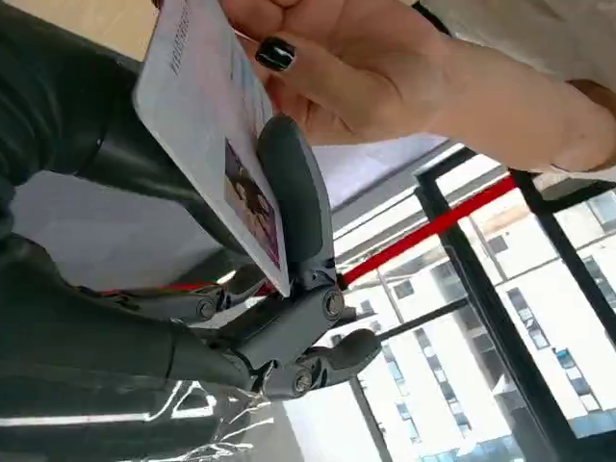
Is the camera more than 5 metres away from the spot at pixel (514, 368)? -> No.
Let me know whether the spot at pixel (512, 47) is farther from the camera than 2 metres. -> No.
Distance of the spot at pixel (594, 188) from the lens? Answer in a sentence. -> The depth of the spot at pixel (594, 188) is 0.970 metres.
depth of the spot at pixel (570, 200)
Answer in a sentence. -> The z-distance from the camera to the spot at pixel (570, 200) is 0.976 metres.
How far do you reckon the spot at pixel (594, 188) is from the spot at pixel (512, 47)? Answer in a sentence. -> A string stretched from the spot at pixel (594, 188) to the spot at pixel (512, 47) would measure 0.470 metres.
